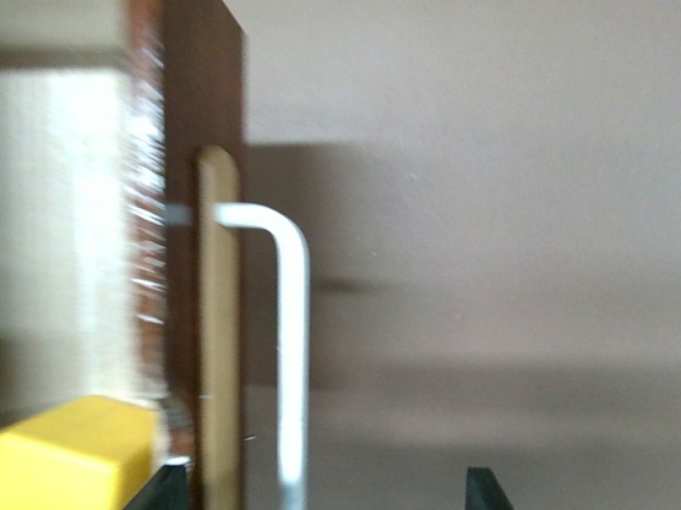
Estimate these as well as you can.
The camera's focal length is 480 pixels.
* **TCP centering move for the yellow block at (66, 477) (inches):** left 4 and down 0
